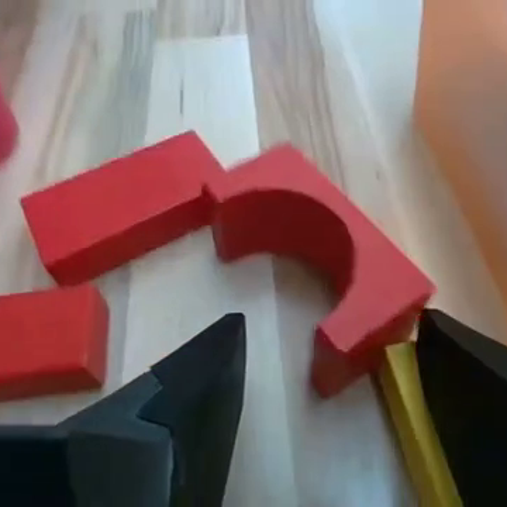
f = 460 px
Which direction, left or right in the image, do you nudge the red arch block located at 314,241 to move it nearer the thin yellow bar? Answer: right
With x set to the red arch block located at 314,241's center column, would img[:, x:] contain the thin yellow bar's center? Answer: yes
